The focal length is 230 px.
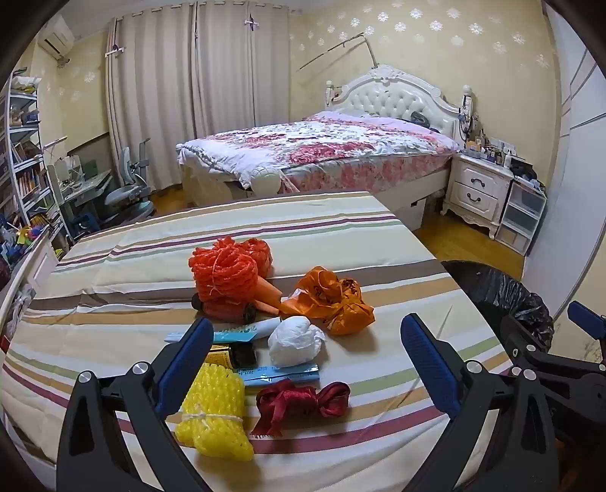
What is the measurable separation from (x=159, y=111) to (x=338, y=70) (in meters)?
2.27

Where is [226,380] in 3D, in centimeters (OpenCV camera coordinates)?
(-5.6, 8.9, 14.0)

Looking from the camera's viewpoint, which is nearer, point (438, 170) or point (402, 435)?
point (402, 435)

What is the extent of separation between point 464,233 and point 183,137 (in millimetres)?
3091

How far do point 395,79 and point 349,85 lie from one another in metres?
0.66

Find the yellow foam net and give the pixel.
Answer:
[214, 411]

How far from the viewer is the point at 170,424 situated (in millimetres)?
128

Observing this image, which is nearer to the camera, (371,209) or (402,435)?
(402,435)

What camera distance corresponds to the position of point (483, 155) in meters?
1.38

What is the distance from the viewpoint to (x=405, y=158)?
1.08m

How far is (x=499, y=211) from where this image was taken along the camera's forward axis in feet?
4.27

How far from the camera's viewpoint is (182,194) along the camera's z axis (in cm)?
241.0

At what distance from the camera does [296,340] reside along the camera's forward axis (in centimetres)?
16.4

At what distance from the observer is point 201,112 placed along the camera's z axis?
220.6cm

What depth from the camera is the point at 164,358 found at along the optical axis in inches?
2.70

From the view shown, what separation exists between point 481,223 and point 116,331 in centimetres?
209.8

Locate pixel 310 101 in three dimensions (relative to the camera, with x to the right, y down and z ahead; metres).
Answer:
(0.069, -2.245, 2.873)

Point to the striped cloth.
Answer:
[114, 273]

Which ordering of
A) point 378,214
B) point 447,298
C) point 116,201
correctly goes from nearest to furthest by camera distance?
point 447,298 < point 378,214 < point 116,201
